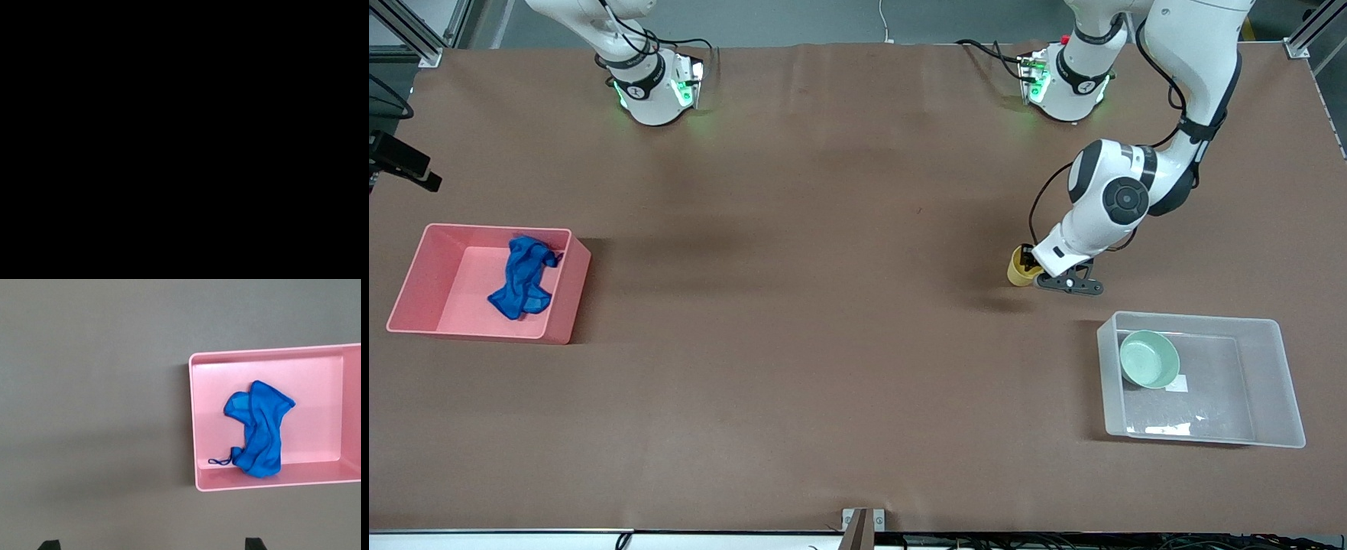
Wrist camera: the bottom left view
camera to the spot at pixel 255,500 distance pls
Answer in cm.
About 65.6 cm
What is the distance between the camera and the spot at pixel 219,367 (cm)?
About 62.1 cm
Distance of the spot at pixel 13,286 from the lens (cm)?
About 59.9 cm
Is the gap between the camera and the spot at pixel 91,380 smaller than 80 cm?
Yes
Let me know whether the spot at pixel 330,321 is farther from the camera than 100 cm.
No
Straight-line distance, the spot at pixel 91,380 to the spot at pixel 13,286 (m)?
About 0.229 m
